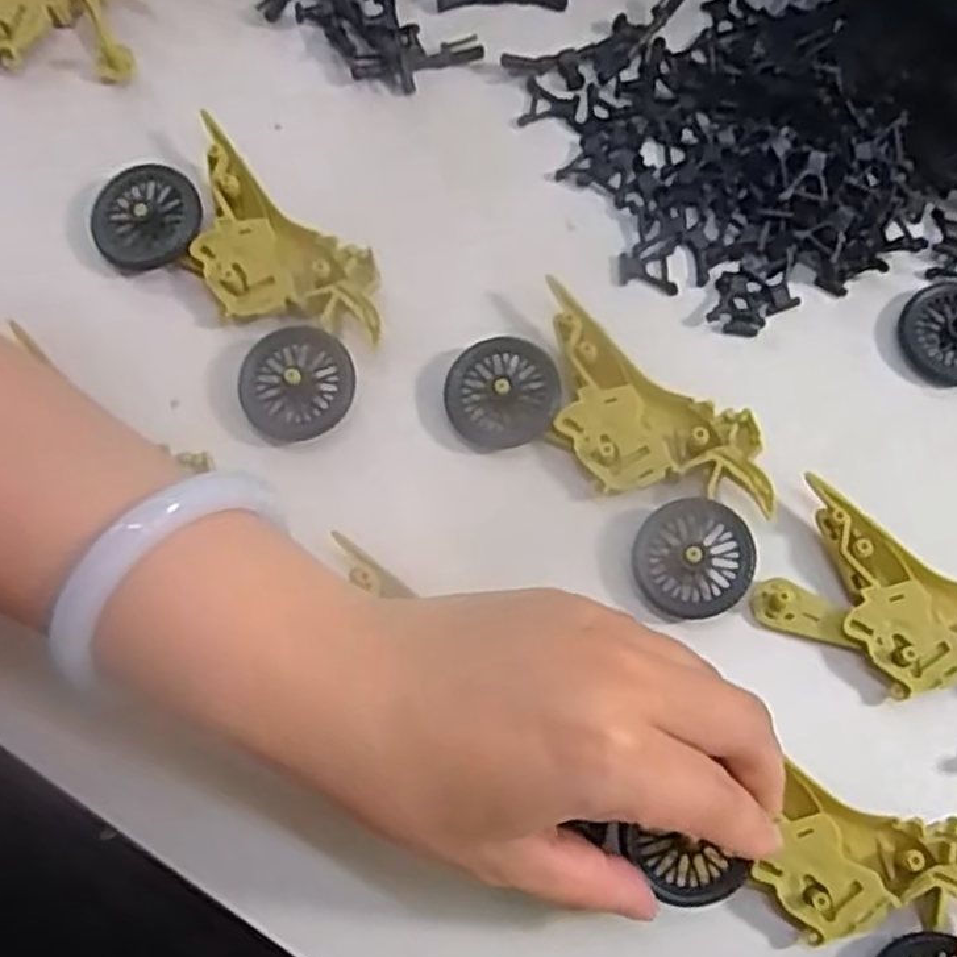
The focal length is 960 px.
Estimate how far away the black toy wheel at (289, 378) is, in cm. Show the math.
Opposite edges: (297, 325), (297, 444)
Actual size ≈ 4.0 cm
Size in the image = 444 - 325 = 119 px
Distance from the camera = focal length · actual size / size in the image = 960 · 4.0 / 119 = 32.3 cm
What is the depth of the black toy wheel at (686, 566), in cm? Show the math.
Opposite edges: (630, 559), (757, 559)
Actual size ≈ 4.0 cm
Size in the image = 757 - 630 = 127 px
Distance from the camera = focal length · actual size / size in the image = 960 · 4.0 / 127 = 30.2 cm
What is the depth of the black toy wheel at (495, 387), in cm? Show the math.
Opposite edges: (442, 394), (561, 394)
Actual size ≈ 4.0 cm
Size in the image = 561 - 442 = 119 px
Distance from the camera = focal length · actual size / size in the image = 960 · 4.0 / 119 = 32.3 cm
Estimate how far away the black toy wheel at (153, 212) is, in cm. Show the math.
Opposite edges: (89, 219), (203, 219)
Actual size ≈ 4.0 cm
Size in the image = 203 - 89 = 114 px
Distance from the camera = focal length · actual size / size in the image = 960 · 4.0 / 114 = 33.7 cm
